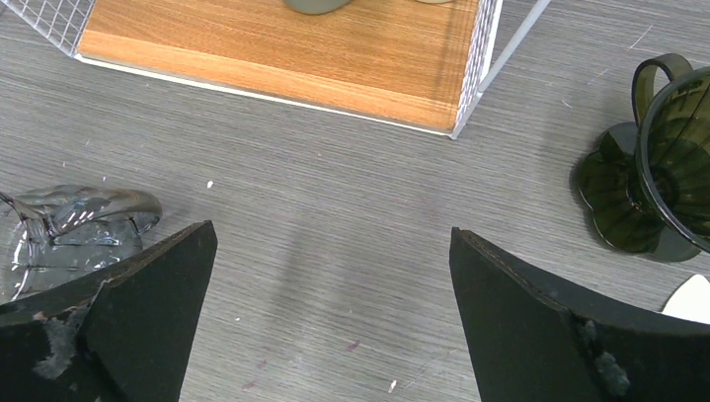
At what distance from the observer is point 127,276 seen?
0.307 feet

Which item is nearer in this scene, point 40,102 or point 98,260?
point 98,260

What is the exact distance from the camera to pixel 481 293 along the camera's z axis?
0.392ft

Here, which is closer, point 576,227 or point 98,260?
point 98,260

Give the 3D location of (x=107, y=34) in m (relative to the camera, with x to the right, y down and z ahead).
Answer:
(-0.192, -0.129, 0.316)

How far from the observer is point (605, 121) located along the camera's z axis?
0.31 meters

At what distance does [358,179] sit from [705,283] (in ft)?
0.79

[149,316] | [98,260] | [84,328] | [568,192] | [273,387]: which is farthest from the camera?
[568,192]

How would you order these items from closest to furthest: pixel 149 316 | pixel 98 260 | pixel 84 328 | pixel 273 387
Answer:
1. pixel 84 328
2. pixel 149 316
3. pixel 98 260
4. pixel 273 387

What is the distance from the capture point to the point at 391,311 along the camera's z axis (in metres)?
0.29

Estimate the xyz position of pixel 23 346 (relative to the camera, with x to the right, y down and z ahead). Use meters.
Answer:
(-0.048, 0.021, 0.059)

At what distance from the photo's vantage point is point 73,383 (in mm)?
71

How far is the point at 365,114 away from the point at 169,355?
0.753 ft

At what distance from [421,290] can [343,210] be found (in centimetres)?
7.6

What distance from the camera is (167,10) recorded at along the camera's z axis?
31.9 cm

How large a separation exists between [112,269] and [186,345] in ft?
0.12

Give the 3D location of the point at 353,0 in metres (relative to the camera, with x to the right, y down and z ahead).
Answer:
(-0.002, -0.152, 0.319)

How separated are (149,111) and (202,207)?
0.291 feet

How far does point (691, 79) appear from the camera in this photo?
23.2 centimetres

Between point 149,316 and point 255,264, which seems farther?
point 255,264

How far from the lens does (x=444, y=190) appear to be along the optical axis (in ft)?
1.00

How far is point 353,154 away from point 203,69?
0.422 ft

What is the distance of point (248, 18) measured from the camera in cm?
31.8
